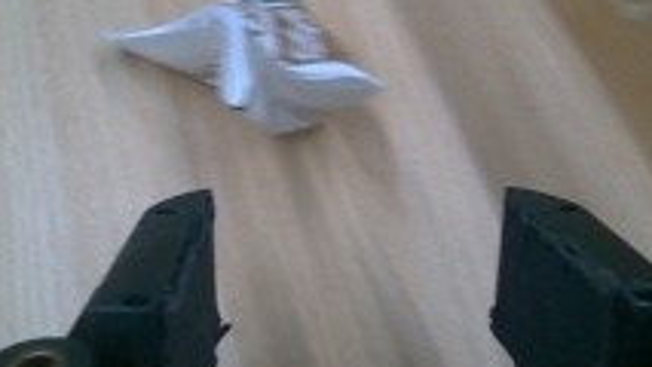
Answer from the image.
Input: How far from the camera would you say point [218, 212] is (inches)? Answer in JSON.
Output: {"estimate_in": 5.4}
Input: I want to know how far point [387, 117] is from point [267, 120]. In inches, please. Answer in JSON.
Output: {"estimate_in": 1.2}
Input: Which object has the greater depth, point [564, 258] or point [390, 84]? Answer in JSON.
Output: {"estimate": "point [390, 84]"}
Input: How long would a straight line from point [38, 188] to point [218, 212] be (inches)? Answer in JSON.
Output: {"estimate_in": 1.6}
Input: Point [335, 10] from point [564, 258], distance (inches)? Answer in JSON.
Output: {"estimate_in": 4.2}
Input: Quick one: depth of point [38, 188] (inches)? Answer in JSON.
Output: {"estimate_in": 5.5}
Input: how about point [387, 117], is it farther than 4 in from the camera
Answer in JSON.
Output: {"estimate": true}
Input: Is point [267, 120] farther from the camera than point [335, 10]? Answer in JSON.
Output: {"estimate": false}
